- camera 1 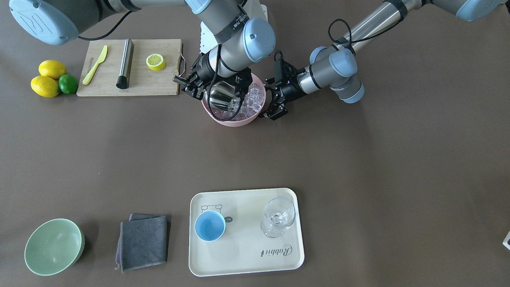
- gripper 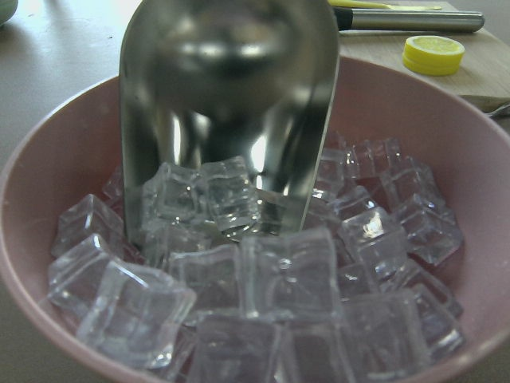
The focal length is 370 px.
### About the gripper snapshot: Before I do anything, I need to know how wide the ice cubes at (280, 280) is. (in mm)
My estimate is 33 mm.

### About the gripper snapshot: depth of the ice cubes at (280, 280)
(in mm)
That's 125 mm.

